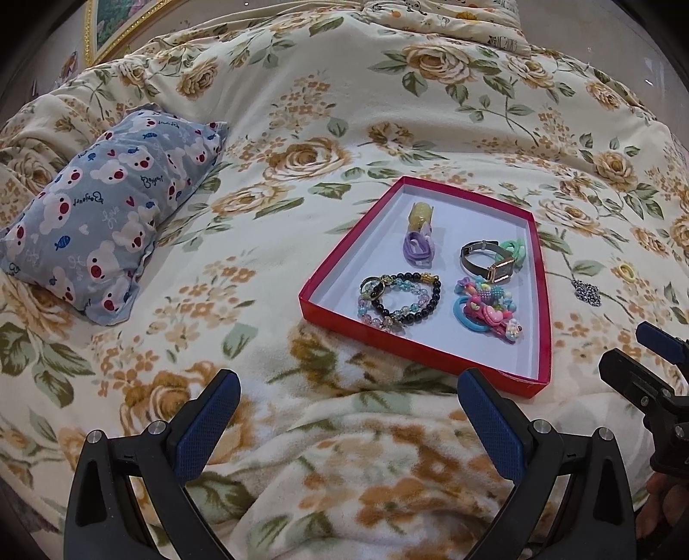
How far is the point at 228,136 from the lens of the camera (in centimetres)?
54.1

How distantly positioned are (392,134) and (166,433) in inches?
24.34

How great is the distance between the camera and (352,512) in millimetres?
115

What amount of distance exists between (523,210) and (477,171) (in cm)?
18.2

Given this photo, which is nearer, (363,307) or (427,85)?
(363,307)

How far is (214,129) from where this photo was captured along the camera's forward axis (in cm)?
53.6

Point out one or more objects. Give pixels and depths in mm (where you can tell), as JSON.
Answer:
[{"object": "yellow ring", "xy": [624, 271]}, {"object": "watch", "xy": [488, 262]}, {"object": "yellow clip", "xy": [421, 213], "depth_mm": 302}, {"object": "grey bear-print pillow", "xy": [107, 206]}, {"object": "shallow red box", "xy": [542, 300], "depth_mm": 214}, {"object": "silver chain", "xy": [587, 293]}]

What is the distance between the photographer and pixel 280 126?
0.50 m

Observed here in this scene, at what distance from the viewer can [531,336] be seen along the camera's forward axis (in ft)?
0.68

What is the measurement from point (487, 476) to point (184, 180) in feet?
2.23

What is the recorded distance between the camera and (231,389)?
99 millimetres

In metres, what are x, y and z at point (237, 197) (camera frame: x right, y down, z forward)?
(-0.231, -0.202, 0.489)

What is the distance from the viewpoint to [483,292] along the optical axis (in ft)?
0.77

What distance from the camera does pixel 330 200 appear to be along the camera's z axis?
1.407ft

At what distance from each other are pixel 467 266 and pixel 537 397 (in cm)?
15.7

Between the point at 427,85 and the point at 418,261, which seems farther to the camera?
the point at 427,85

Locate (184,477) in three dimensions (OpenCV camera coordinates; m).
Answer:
(-0.050, 0.055, 0.054)

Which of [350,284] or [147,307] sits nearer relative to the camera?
[350,284]
